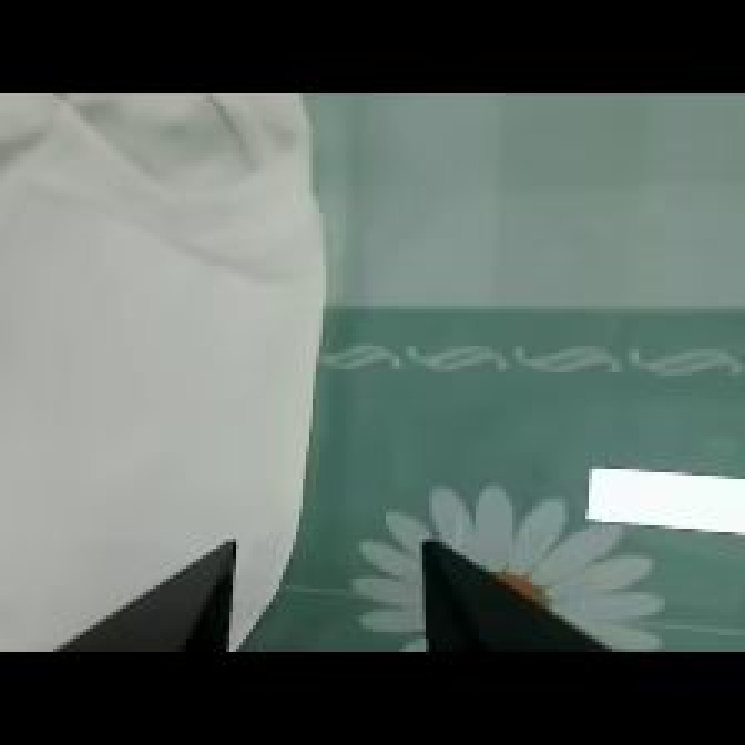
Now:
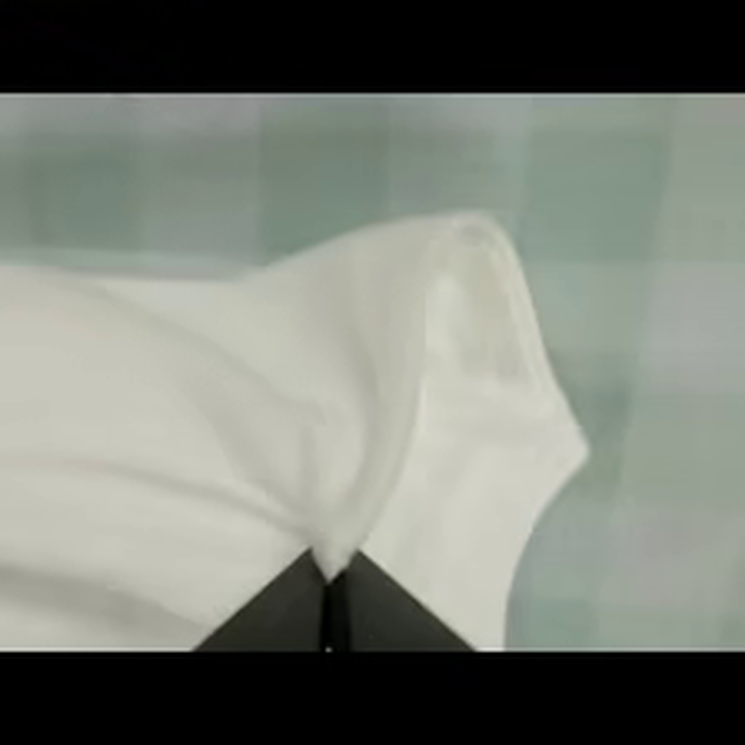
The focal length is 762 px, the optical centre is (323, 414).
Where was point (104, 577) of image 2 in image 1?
out of view
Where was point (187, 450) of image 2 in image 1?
out of view
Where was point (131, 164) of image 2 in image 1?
out of view
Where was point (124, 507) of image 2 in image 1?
out of view
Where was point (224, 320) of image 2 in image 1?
out of view
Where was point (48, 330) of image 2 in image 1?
out of view
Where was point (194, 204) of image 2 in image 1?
out of view
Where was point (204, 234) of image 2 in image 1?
out of view
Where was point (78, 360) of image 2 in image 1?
out of view
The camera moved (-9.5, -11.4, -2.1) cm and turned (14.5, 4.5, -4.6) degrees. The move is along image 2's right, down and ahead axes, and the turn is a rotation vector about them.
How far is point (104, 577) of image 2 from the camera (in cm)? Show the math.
Match in image 1: out of view, so can't triangulate
Depth by eye ≈ 28.5 cm
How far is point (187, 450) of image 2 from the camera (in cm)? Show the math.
Match in image 1: out of view, so can't triangulate
Depth by eye ≈ 27.1 cm
